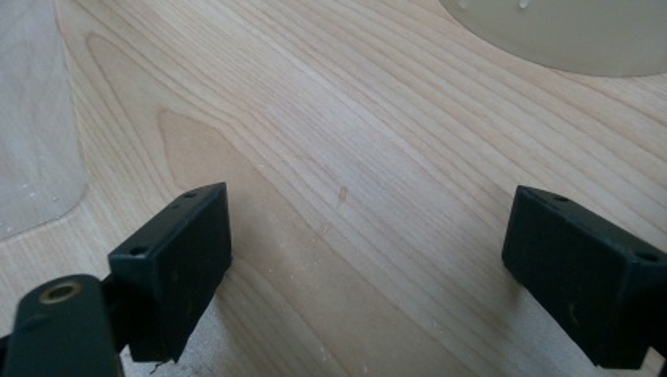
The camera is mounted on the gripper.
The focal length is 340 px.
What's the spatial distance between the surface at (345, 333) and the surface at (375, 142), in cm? roughly 6.2 centimetres
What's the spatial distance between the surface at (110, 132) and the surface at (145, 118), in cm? roughly 1.3 centimetres
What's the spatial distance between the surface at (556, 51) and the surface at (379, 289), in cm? roughly 11.3 centimetres
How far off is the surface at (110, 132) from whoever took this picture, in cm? 12.1 centimetres from the camera.
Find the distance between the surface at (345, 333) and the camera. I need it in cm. It's about 9.0 centimetres away.
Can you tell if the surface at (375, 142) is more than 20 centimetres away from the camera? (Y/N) N
